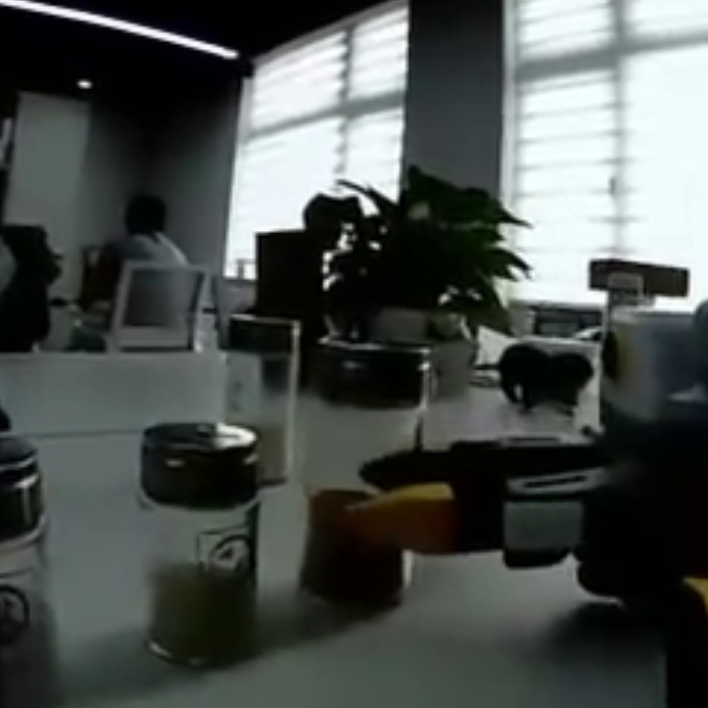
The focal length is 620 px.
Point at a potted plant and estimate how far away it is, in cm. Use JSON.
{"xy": [418, 259], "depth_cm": 95.4}
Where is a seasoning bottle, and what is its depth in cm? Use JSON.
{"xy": [195, 465], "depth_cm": 20.2}
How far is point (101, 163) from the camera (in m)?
5.043
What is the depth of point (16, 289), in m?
1.091
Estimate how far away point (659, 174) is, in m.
2.162
